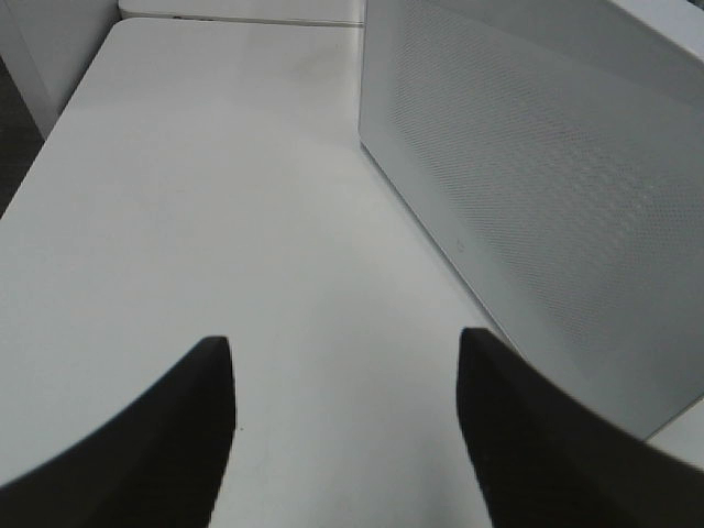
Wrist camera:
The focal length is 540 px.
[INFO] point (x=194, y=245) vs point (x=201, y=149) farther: Point (x=201, y=149)
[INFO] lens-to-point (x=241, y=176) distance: 523 mm
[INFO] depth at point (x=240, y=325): 413 mm
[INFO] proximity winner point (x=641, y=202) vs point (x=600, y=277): Point (x=641, y=202)
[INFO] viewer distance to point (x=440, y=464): 349 mm
